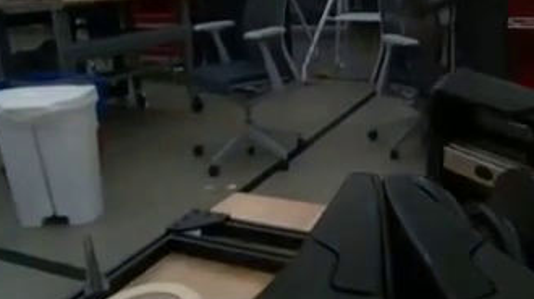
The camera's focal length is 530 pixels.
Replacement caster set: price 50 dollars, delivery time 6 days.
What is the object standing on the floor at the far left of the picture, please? It is a white trash bin.
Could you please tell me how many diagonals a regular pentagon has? A regular pentagon has five diagonals.
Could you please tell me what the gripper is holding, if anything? Nothing that can be seen
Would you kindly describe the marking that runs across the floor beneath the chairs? A dark straight line
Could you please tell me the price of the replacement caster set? 50 dollars
